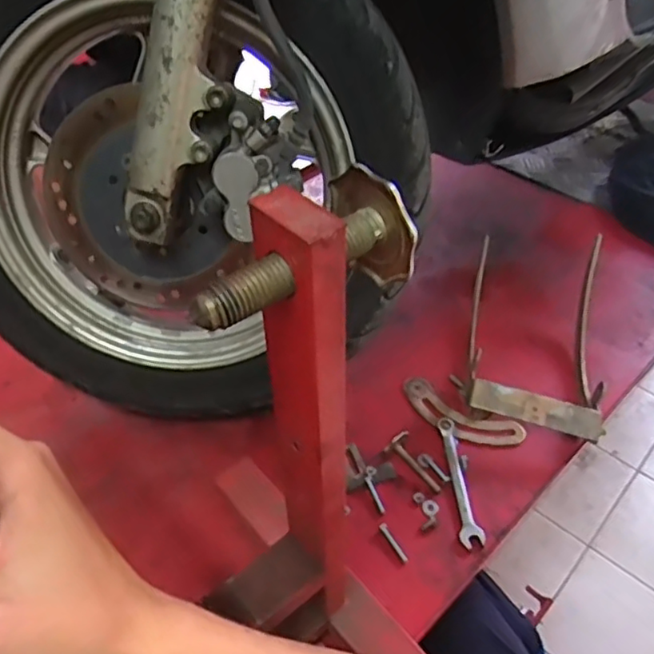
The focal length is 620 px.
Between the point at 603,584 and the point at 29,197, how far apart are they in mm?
1029

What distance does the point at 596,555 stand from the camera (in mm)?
1062

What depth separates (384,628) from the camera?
46.3cm

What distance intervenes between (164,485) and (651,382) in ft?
3.856

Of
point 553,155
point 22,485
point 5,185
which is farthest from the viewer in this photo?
point 553,155

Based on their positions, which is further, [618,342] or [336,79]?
[618,342]

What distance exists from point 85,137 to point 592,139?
917 mm

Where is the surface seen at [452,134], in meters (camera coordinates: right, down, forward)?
(0.133, -0.204, 0.653)

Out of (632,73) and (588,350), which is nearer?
(632,73)

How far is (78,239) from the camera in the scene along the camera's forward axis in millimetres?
528

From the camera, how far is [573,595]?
39.91 inches

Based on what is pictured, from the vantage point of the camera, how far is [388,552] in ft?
1.772

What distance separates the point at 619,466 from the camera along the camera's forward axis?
3.902 ft

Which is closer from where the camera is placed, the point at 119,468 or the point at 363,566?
the point at 363,566

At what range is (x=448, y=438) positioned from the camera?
2.033 feet

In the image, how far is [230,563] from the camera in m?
0.536

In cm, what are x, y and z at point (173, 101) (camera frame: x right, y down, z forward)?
(-10.8, -15.9, 43.6)

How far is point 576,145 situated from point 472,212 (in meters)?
0.211

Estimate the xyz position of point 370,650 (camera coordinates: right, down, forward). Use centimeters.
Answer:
(3.2, 23.8, 45.4)

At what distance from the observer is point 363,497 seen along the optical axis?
57.8cm

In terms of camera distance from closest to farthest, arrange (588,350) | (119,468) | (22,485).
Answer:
(22,485) → (119,468) → (588,350)

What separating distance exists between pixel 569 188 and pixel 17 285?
0.854 metres

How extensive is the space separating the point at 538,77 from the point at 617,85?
0.185 m
